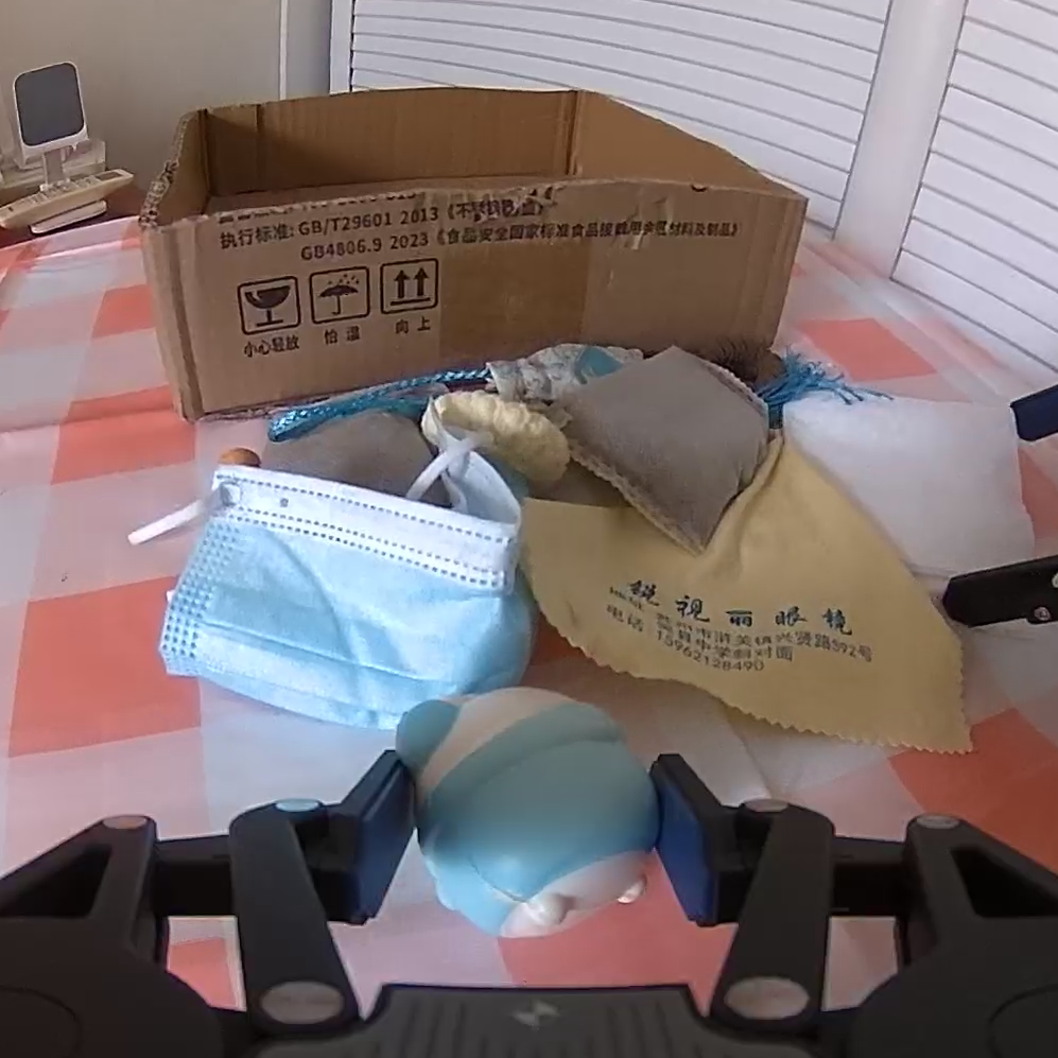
> For a person standing opposite the camera and facing it, which side of the blue face mask at (343, 590) is the grey pouch at (666, 441) on from their point of view, right or left?
left
> Which side of the frame should the arm head for if it wants to avoid the blue face mask at (343, 590): right or left?
right
> Suppose a leash fixed at the camera lets a toy go as far as the light blue soft doll at (539, 804) at most. Could the toy get to the blue face mask at (343, 590)?
no
> Flicking between left and right images of a stereo camera here, which would appear to jump more: the light blue soft doll at (539, 804) or the blue face mask at (343, 590)?
the light blue soft doll
